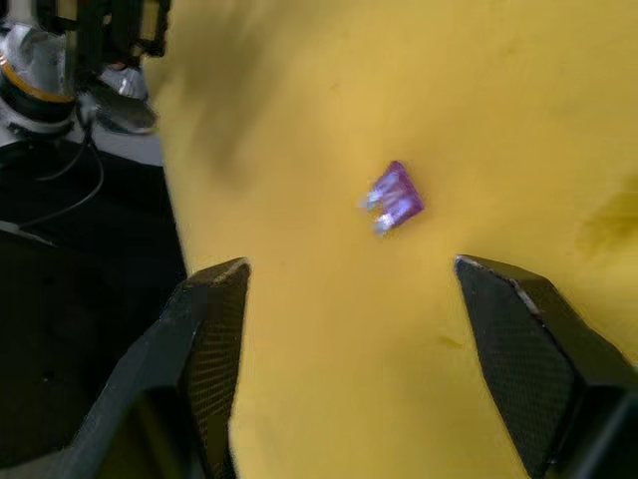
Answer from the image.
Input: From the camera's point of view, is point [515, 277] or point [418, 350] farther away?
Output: point [418, 350]
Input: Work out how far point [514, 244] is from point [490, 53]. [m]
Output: 0.054
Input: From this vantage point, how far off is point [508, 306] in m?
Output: 0.079
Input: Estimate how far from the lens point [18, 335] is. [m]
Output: 0.223
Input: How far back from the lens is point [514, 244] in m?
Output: 0.094
